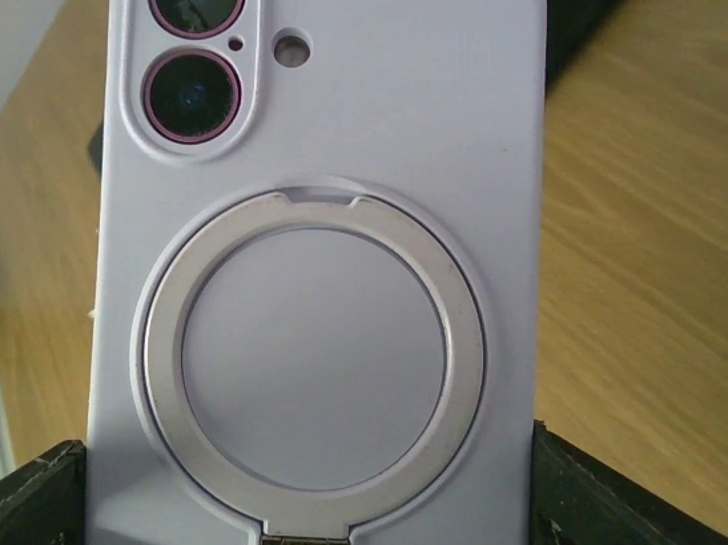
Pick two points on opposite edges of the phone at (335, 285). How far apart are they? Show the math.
Actual size ≈ 7.1 cm
Endpoints: (98, 278), (535, 292)
Size in the image = √((535 − 98)² + (292 − 278)²) = 437 px
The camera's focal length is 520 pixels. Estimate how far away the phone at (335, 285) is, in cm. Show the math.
Distance = focal length × actual size / size in the image = 520 × 7.1 / 437 = 8.4 cm
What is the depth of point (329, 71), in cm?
8.5
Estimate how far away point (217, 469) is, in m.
0.082
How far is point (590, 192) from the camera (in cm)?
20.6
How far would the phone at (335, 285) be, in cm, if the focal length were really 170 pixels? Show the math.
Distance = focal length × actual size / size in the image = 170 × 7.1 / 437 = 2.8 cm
